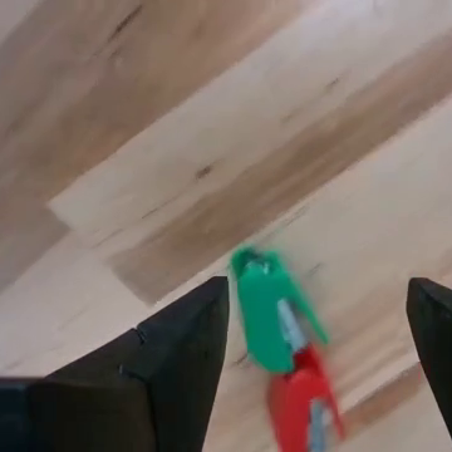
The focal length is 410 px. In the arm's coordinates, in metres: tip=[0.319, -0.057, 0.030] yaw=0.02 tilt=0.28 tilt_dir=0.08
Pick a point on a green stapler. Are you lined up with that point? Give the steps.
Green stapler: at (268, 312)
Where the gripper would land: (288, 262)
Error right in the picture ≈ -0.010 m
Error up in the picture ≈ -0.010 m
Picture right, in the arm's axes = (cos(yaw), sin(yaw)) = (cos(0.02), sin(0.02)) = (1.000, 0.020)
Picture up, in the arm's axes = (-sin(yaw), cos(yaw)) = (-0.020, 1.000)
Move = error right × picture right + error up × picture up = -0.010 × (1.000, 0.020) + (-0.010) × (-0.020, 1.000) = (-0.010, -0.010) m
New position = tip + move = (0.319, -0.057) + (-0.010, -0.010) = (0.309, -0.067) m
Length of the move = √((-0.010)² + (-0.010)²) = 0.014 m
Lined up (within 0.02 m)? 0.014 < 0.02, so yes
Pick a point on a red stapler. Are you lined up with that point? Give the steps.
Red stapler: at (303, 404)
Where the gripper would land: (288, 262)
Error right in the picture ≈ 0.002 m
Error up in the picture ≈ -0.049 m
Picture right, in the arm's axes = (cos(yaw), sin(yaw)) = (cos(0.02), sin(0.02)) = (1.000, 0.020)
Picture up, in the arm's axes = (-sin(yaw), cos(yaw)) = (-0.020, 1.000)
Move = error right × picture right + error up × picture up = 0.002 × (1.000, 0.020) + (-0.049) × (-0.020, 1.000) = (0.003, -0.049) m
New position = tip + move = (0.319, -0.057) + (0.003, -0.049) = (0.322, -0.106) m
Length of the move = √(0.003² + (-0.049)²) = 0.049 m
Lined up (within 0.02 m)? 0.049 ≥ 0.02, so no
